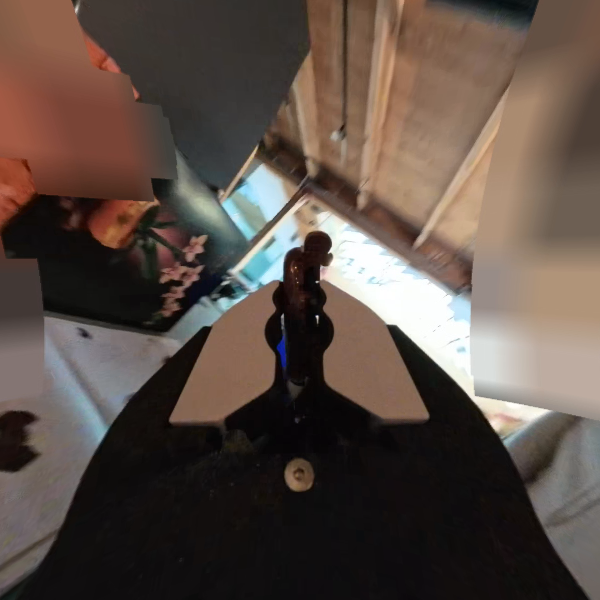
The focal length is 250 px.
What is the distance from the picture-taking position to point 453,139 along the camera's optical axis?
8.999 ft

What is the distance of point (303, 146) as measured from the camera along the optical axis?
169.88 inches

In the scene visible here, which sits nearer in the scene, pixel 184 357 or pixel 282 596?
pixel 282 596

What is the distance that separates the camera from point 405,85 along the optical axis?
2674 millimetres

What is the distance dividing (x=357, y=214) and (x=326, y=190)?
2.712 feet

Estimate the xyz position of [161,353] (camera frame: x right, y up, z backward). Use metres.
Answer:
(-0.178, -0.069, -0.325)

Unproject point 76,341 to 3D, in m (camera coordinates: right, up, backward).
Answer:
(-0.200, -0.037, -0.225)

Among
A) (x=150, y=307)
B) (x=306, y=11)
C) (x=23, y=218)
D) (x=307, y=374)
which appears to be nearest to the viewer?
(x=307, y=374)

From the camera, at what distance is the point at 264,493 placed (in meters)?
0.047

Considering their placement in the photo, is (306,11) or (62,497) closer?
(62,497)

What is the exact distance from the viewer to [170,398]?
0.226 ft

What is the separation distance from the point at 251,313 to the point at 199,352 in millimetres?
26

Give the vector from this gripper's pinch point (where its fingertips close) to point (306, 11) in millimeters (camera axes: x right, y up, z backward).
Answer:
(11, 516, -313)

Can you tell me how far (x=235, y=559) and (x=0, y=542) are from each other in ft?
0.441

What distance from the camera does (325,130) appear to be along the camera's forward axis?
403.4 centimetres

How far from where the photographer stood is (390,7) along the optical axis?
6.760ft

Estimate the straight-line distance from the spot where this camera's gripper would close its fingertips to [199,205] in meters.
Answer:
0.200

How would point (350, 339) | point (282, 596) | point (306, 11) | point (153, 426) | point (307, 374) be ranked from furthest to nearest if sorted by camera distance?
point (306, 11) → point (307, 374) → point (350, 339) → point (153, 426) → point (282, 596)

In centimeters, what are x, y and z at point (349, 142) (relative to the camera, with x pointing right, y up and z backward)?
(76.2, 241.6, -387.3)

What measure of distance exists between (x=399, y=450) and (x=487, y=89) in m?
3.259

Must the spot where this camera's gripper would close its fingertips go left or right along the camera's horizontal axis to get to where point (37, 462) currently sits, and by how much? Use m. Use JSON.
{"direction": "left", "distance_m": 0.134}

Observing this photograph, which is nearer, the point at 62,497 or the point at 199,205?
the point at 62,497

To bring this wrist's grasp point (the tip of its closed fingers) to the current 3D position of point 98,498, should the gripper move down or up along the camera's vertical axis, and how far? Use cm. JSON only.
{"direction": "down", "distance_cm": 4.8}

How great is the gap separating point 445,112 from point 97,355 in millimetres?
3507

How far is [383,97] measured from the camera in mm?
2841

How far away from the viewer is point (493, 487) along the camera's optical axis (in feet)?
0.167

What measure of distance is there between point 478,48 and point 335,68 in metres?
1.664
